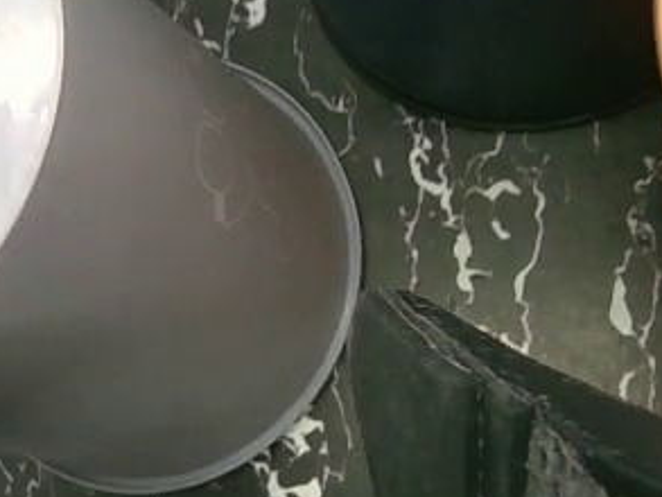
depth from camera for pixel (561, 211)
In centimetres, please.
It's 50.5 centimetres away.
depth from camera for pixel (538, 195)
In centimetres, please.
It's 50.8 centimetres away.
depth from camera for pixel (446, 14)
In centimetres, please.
It's 40.3 centimetres away.
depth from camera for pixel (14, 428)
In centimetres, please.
It's 34.1 centimetres away.
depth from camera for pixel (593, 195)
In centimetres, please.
It's 50.2 centimetres away.
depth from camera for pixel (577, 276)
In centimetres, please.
It's 49.6 centimetres away.
